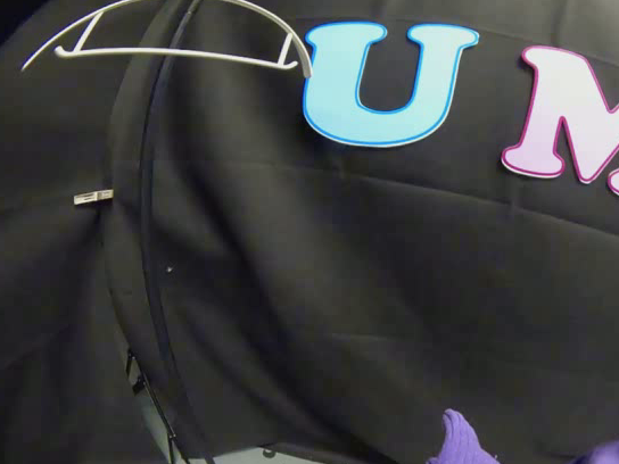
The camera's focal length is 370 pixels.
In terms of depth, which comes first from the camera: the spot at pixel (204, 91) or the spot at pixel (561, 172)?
the spot at pixel (561, 172)
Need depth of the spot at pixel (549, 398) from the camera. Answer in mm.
523 mm
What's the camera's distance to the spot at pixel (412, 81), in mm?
546 mm
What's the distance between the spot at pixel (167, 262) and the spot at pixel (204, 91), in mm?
411 mm
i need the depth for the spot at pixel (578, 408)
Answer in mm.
494 mm
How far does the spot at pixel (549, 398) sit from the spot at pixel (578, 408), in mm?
79 mm
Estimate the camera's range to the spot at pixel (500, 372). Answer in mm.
559 mm
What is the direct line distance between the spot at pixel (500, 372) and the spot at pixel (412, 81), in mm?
621 mm
